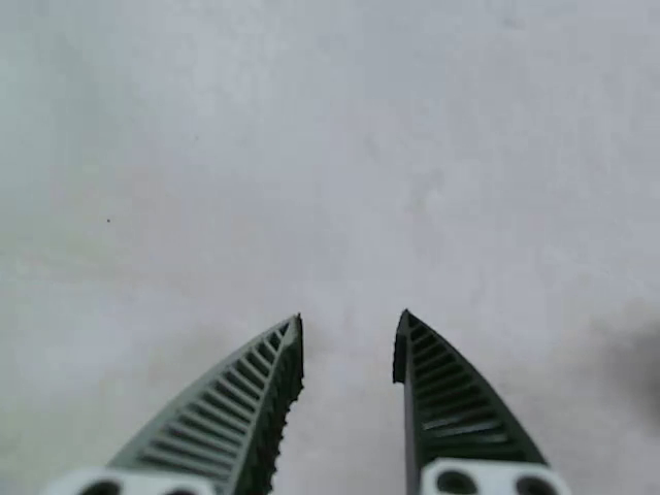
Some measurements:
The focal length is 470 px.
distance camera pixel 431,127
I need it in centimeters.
13.9 centimeters.
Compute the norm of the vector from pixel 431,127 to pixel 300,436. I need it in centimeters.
10.2 centimeters.
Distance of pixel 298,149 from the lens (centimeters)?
13.9 centimeters.
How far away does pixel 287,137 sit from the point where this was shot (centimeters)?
13.8 centimeters.
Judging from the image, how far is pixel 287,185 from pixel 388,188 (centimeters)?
3.0 centimeters.
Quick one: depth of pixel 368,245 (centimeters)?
14.2 centimeters.
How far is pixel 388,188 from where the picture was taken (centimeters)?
14.0 centimeters.
